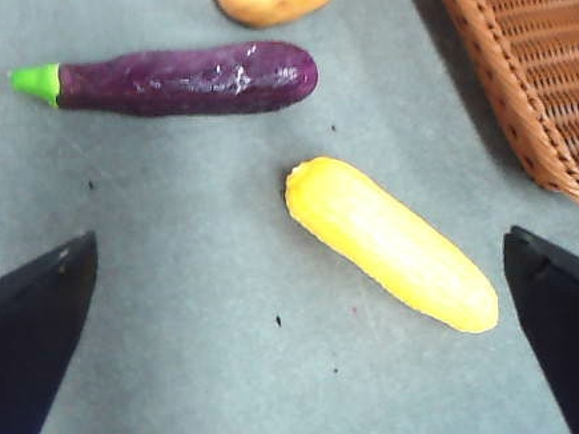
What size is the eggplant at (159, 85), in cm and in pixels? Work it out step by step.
True span: about 15.7 cm
Endpoints: (38, 96), (317, 71)
Span in the image = sqrt((317 - 38)^2 + (96 - 71)^2) = 280 px
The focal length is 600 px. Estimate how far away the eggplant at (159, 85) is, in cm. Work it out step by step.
Depth = focal length * true span / span in the image = 600 * 15.7 / 280 = 33.6 cm
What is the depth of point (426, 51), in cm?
42.9
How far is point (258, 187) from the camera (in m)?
0.35
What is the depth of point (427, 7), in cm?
44.8
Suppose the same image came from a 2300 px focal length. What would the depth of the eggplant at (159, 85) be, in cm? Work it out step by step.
Depth = focal length * true span / span in the image = 2300 * 15.7 / 280 = 129.0 cm
